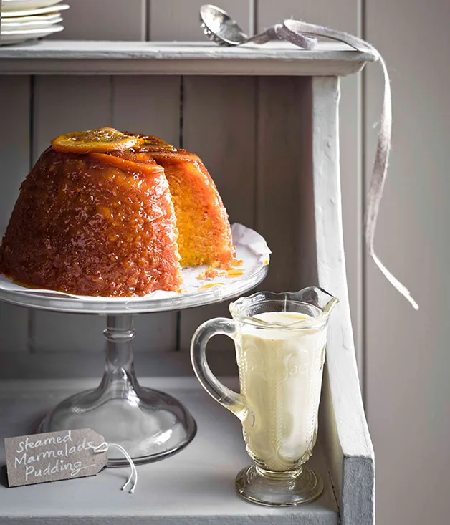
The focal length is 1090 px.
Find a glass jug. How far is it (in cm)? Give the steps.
Pixel: (274, 388)
Opposite edges: (268, 291), (279, 504)
Apparent span = sqrt((279 - 268)^2 + (504 - 291)^2) = 213 px
Real span: about 16.1 cm
Distance = focal length * real span / apparent span = 1090 * 16.1 / 213 = 82.4 cm
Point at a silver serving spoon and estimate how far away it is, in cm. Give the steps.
Pixel: (237, 36)
Opposite edges: (200, 22), (316, 42)
Apparent span = sqrt((316 - 200)^2 + (42 - 22)^2) = 118 px
Real span: about 10.4 cm
Distance = focal length * real span / apparent span = 1090 * 10.4 / 118 = 96.1 cm
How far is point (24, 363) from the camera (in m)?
1.065
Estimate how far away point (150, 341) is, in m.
1.079
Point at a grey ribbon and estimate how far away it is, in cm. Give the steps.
Pixel: (385, 131)
Opposite edges: (318, 26), (417, 309)
Apparent span = sqrt((417 - 318)^2 + (309 - 26)^2) = 300 px
Real span: about 25.3 cm
Distance = focal length * real span / apparent span = 1090 * 25.3 / 300 = 91.9 cm
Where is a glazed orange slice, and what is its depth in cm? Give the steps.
Pixel: (94, 141)
Opposite edges: (51, 143), (142, 139)
Apparent span = sqrt((142 - 51)^2 + (143 - 139)^2) = 91 px
Real span: about 7.4 cm
Distance = focal length * real span / apparent span = 1090 * 7.4 / 91 = 88.6 cm
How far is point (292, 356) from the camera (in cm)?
80.2
